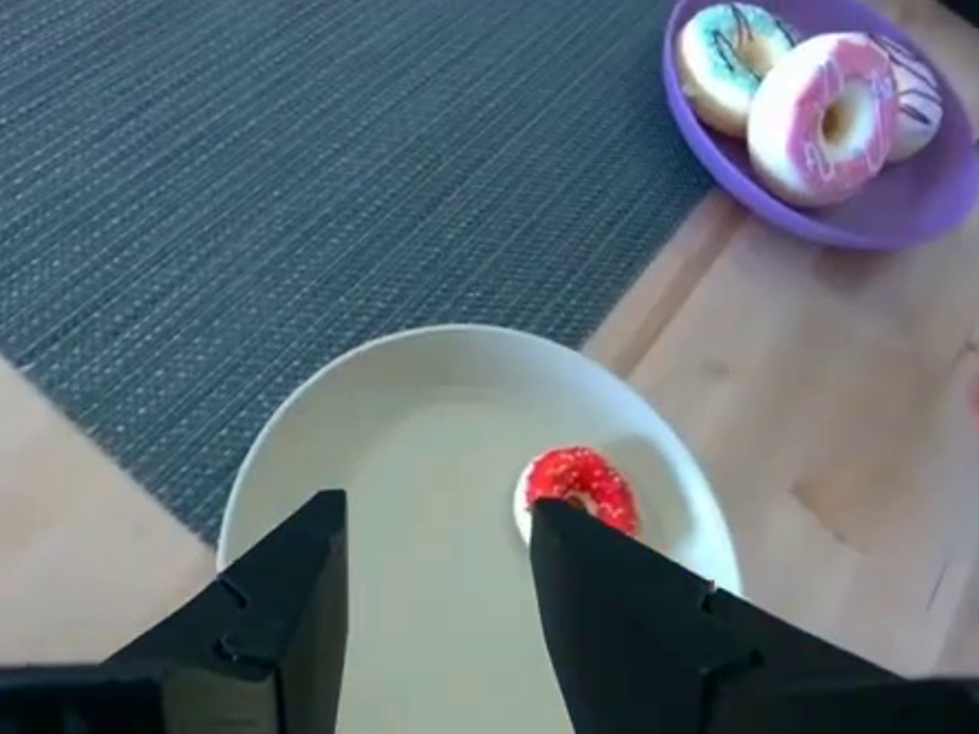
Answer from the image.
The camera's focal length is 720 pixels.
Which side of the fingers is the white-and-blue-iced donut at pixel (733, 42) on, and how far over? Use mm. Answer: Roughly 179mm to the right.
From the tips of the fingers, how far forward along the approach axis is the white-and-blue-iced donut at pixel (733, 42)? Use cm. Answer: About 33.6cm, forward only.
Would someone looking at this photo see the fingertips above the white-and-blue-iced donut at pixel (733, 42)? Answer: No.
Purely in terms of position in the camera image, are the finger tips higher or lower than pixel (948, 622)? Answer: In the camera image, the finger tips appear higher than pixel (948, 622).
